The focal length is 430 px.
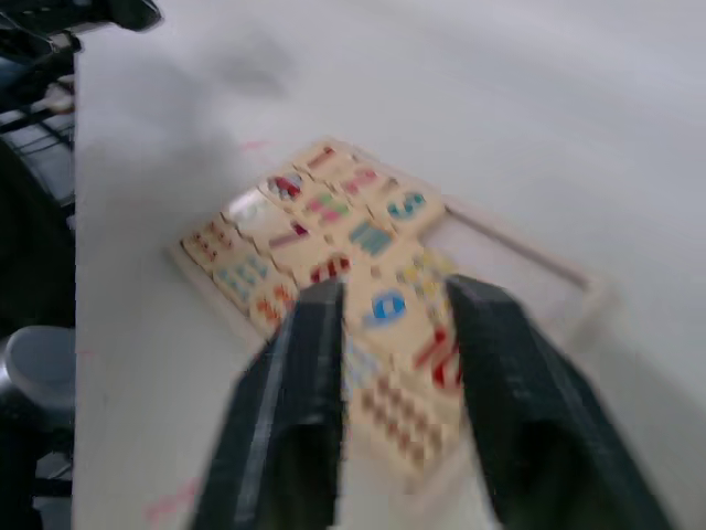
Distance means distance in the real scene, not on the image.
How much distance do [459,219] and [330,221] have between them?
0.072 meters

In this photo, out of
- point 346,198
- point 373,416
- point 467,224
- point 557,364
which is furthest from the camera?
point 346,198

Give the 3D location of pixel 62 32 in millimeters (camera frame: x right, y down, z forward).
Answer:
(-219, -163, 302)

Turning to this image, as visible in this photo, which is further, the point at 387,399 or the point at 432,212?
the point at 432,212

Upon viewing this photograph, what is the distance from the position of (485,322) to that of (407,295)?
0.128 metres

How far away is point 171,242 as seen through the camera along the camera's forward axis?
10.30 inches

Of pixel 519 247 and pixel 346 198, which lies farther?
pixel 346 198

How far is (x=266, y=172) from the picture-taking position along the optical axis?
11.49 inches

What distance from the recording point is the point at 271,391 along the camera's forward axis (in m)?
0.065

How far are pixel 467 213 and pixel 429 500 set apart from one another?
145 millimetres

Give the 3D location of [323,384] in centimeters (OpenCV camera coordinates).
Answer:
(-0.6, 1.9, 6.5)

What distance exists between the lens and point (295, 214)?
10.02 inches

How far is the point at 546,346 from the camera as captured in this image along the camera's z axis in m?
0.070

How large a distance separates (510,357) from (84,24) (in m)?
0.380

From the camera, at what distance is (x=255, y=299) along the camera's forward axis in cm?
21.6

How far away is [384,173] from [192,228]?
0.410 feet

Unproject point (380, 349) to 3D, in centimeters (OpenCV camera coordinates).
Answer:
(0.7, 3.9, 18.4)

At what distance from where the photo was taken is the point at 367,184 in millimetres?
265

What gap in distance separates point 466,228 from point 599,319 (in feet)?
0.255

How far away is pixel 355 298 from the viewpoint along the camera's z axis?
0.205 meters

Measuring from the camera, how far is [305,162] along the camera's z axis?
0.291 m

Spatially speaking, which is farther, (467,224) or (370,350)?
(467,224)

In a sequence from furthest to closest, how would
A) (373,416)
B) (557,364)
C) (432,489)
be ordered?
(373,416), (432,489), (557,364)
